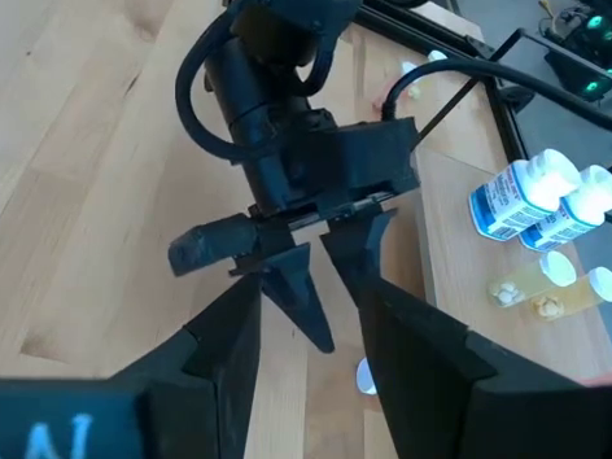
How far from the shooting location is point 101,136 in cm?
32.6

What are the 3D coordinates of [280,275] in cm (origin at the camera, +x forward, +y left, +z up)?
(23.6, 1.5, -2.6)

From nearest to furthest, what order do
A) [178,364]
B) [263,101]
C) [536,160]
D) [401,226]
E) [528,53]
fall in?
[178,364]
[263,101]
[536,160]
[401,226]
[528,53]

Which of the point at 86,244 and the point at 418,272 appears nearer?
the point at 86,244

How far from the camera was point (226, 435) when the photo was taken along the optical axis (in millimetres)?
70

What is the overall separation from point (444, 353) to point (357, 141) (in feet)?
0.525

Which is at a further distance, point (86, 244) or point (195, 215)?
point (195, 215)

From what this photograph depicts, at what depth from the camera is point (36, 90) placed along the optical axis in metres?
0.321

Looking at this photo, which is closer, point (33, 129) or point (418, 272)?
point (33, 129)

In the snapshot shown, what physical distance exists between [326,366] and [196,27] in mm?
387

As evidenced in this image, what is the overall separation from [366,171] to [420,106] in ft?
1.303

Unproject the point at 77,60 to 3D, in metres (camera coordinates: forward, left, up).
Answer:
(0.357, 0.208, 0.154)

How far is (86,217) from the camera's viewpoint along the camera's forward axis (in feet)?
0.935

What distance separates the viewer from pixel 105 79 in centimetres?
36.0

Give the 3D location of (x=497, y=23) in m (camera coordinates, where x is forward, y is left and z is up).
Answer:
(3.392, -1.493, 1.616)

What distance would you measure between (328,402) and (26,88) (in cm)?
34.1

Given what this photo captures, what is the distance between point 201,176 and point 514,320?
291 millimetres

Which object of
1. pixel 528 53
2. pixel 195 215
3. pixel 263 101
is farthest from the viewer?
pixel 528 53

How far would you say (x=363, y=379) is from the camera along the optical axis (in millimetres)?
321

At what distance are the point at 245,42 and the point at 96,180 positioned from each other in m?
0.160

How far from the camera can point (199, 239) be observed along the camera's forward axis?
0.210m

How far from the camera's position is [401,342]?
0.082 meters

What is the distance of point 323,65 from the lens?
0.235m
